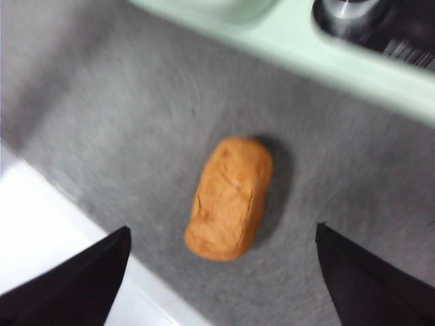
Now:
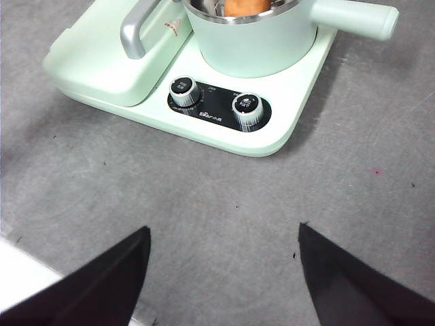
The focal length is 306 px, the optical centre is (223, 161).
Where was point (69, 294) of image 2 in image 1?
on the gripper
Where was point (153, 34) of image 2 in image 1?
out of view
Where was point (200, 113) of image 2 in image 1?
[391, 45]
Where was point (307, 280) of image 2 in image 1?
on the gripper
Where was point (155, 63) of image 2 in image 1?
out of view
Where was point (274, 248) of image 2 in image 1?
out of view
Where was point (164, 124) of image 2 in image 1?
[304, 62]
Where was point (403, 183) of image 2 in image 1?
out of view
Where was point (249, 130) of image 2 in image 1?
out of view
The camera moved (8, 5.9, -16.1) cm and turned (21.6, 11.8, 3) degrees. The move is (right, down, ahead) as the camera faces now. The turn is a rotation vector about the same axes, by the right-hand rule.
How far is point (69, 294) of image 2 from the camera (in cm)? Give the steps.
Same point in image 1: it moves with the camera, so can't triangulate
Depth ~ 7.5 cm
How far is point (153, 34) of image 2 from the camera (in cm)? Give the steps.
Same point in image 1: out of view, so can't triangulate
Depth ~ 38.7 cm
